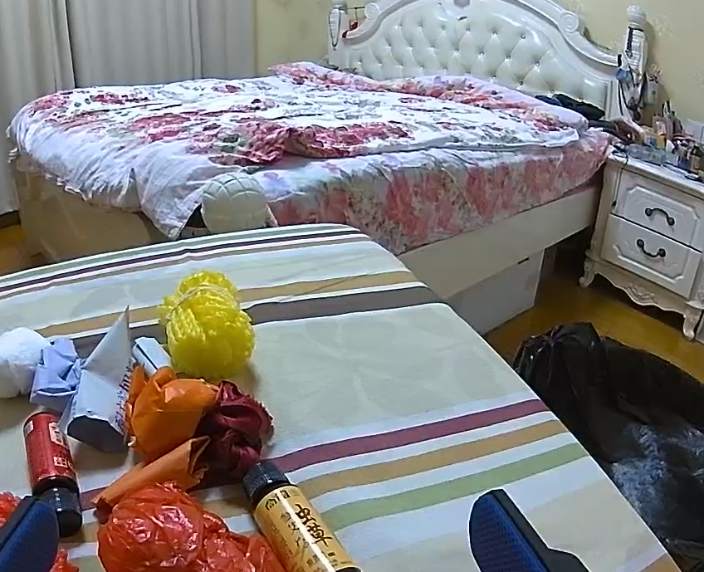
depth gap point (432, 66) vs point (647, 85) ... 0.7 meters
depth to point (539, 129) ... 1.5 meters
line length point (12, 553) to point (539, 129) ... 1.7 meters
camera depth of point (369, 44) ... 2.8 meters
